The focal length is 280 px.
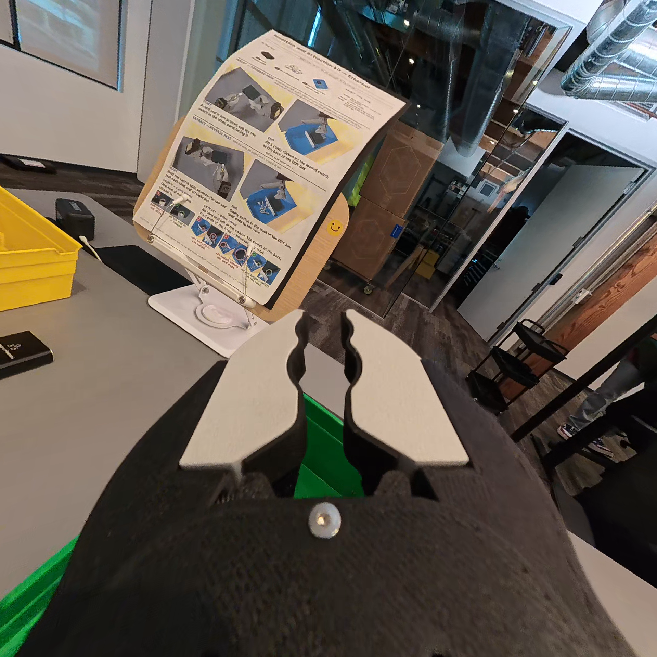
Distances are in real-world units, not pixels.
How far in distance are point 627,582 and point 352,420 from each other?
0.906 meters

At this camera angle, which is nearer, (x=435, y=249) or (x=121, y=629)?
(x=121, y=629)

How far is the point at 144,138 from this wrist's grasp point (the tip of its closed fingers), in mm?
3909

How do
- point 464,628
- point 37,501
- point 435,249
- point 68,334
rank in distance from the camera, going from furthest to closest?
point 435,249 > point 68,334 > point 37,501 > point 464,628

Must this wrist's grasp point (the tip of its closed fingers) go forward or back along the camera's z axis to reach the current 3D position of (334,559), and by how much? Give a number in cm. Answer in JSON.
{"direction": "back", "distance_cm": 10.0}

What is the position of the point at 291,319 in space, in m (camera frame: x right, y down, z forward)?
(-0.016, -0.004, 0.118)

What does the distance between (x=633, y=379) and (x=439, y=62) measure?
4.805m

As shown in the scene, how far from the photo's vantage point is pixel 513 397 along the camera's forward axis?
7.897 feet

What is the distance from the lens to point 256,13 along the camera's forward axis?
11.095 ft

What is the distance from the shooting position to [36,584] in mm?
168

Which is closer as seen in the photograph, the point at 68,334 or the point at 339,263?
the point at 68,334

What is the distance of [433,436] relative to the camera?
0.227ft

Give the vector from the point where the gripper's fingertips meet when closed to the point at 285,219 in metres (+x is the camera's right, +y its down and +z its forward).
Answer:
(-0.067, -0.165, 0.290)

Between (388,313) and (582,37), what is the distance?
9.255ft

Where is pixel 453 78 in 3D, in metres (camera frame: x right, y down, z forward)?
(1.891, -3.764, 4.156)

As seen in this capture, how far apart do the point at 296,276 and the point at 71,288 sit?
377mm

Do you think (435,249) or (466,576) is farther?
(435,249)

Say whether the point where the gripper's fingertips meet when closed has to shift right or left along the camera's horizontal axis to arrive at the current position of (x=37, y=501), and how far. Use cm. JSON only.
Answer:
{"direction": "left", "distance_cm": 27.8}

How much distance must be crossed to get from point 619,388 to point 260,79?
3.307 metres

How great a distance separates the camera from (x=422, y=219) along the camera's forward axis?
15.592ft

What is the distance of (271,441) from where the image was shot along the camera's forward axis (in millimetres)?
68

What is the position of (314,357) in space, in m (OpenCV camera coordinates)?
(-0.033, 0.066, 0.641)

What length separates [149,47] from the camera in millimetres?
2548

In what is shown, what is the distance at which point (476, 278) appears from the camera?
4.708 m

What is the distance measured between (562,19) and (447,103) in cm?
369.6

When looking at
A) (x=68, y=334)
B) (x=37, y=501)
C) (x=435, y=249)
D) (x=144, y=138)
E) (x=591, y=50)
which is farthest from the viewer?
(x=435, y=249)

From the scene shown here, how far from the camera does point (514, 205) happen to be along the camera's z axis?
13.153 feet
